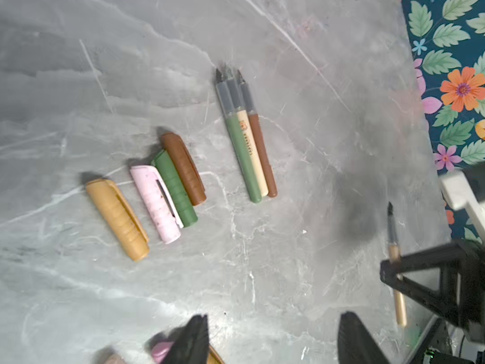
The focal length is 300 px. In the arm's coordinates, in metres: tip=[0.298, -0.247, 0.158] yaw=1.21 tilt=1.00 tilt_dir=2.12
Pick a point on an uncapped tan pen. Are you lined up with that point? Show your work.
Uncapped tan pen: at (391, 231)
Spot straight below the gripper: (114, 289)
Error right in the picture ≈ 0.297 m
Error up in the picture ≈ 0.039 m
Picture right, in the arm's axes = (cos(yaw), sin(yaw)) = (cos(1.21), sin(1.21)) = (0.353, 0.936)
Picture up, in the arm's axes = (-sin(yaw), cos(yaw)) = (-0.936, 0.353)
Move = error right · picture right + error up · picture up = 0.297 · (0.353, 0.936) + 0.039 · (-0.936, 0.353) = (0.068, 0.292) m
Goal = tip + move = (0.298, -0.247) + (0.068, 0.292) = (0.366, 0.045) m
Length of the move = √(0.068² + 0.292²) = 0.300 m
Lined up (within 0.02 m)? 0.300 ≥ 0.02, so no
